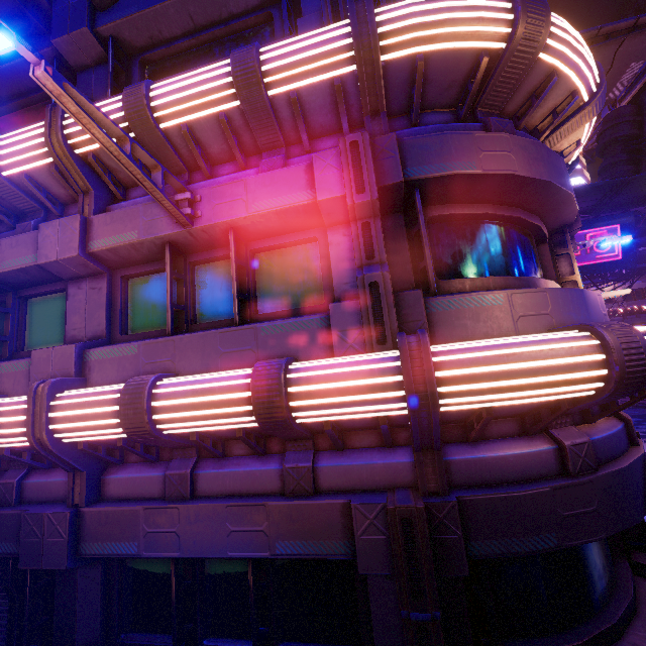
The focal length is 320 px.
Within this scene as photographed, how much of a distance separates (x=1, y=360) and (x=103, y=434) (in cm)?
354

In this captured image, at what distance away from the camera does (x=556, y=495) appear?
372cm

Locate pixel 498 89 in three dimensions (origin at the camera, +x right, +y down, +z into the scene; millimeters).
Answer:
(2639, -3521, 4867)

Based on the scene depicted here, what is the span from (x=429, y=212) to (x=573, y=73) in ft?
10.3

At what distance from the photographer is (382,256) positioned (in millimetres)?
4211

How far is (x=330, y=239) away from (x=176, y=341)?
9.24 ft

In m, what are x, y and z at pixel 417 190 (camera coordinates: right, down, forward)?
(1.33, -1.87, 4.56)

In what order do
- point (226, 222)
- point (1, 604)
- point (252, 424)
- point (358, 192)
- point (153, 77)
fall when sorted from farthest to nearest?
point (153, 77) → point (1, 604) → point (226, 222) → point (358, 192) → point (252, 424)

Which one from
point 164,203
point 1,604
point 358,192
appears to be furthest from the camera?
point 1,604

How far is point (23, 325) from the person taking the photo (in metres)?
6.48

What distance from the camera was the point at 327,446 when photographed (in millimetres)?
4574

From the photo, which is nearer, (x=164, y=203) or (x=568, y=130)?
(x=164, y=203)

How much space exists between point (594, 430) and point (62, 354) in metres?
7.96

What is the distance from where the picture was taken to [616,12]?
6488 centimetres

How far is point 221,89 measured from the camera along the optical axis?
4.80 metres

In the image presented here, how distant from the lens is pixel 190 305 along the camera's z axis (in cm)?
557

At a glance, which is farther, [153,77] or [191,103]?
[153,77]

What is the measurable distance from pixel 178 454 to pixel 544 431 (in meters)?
5.23

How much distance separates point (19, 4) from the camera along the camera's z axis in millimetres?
6199

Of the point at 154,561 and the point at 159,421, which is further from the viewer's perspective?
the point at 154,561

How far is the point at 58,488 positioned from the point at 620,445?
28.2 feet

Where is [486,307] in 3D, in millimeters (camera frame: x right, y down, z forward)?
(2054, -197, 4070)

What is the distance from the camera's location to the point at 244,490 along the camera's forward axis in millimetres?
4570
